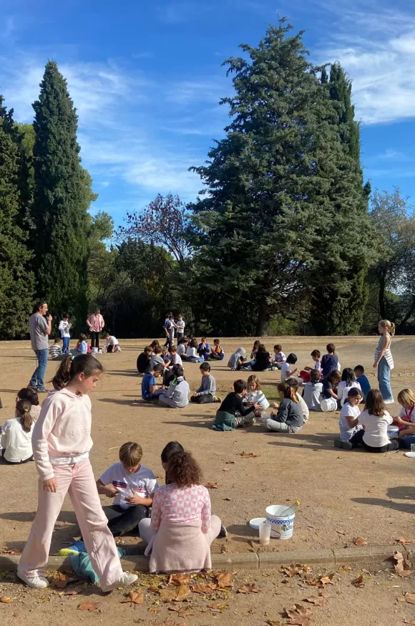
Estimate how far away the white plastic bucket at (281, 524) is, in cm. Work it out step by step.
Edges: (280, 504), (280, 539)
Actual size ≈ 31.2 cm
Apparent size = 539 - 504 = 35 px
Focal length ≈ 570 px
Depth = focal length × actual size / apparent size = 570 × 31.2 / 35 = 508.1 cm
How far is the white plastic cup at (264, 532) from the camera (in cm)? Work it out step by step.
Edges: (265, 520), (265, 546)
Actual size ≈ 22.4 cm
Apparent size = 546 - 520 = 26 px
Depth = focal length × actual size / apparent size = 570 × 22.4 / 26 = 491.1 cm
